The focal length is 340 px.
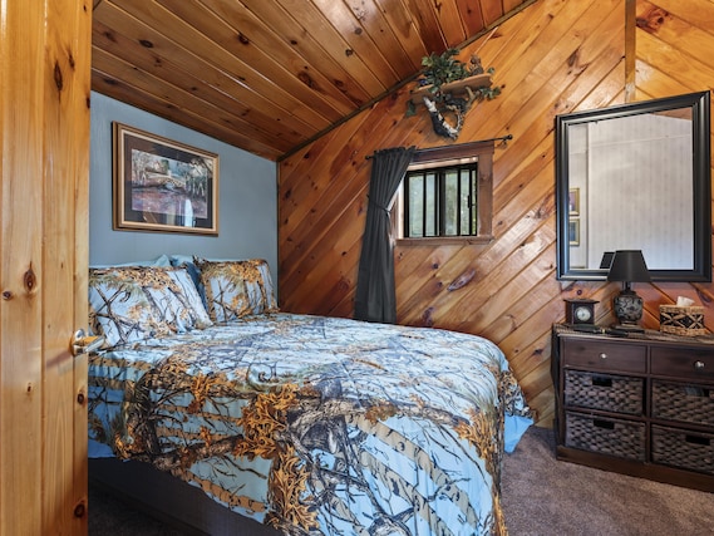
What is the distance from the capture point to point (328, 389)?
1.12 m

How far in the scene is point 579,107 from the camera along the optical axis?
2310 millimetres

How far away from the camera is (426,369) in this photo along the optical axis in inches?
52.2

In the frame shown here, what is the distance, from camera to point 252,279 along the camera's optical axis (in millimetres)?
2713

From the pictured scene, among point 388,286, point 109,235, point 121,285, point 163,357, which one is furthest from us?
point 388,286

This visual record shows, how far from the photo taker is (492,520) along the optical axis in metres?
0.91

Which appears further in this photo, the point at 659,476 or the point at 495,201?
the point at 495,201

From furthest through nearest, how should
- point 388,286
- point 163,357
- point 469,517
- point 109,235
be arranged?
point 388,286
point 109,235
point 163,357
point 469,517

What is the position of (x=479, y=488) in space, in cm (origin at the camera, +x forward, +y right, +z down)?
(91, 33, 59)

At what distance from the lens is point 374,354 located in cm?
155

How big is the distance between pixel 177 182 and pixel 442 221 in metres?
2.14

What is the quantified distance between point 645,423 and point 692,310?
702 mm

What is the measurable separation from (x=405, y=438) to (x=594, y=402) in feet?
5.21

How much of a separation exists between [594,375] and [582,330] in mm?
261

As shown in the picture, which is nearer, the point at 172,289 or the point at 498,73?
the point at 172,289

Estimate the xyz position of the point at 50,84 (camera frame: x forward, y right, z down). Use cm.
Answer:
(73, -63, -38)

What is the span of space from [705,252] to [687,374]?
79cm

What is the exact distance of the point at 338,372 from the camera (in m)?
1.28

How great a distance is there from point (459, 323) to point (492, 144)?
4.60ft

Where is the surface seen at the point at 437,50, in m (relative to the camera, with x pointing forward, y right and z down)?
(2.72, 0.65, -1.74)

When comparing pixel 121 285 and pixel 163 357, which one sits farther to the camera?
pixel 121 285

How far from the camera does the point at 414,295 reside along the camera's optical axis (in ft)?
9.49

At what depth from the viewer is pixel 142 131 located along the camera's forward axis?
8.09 feet
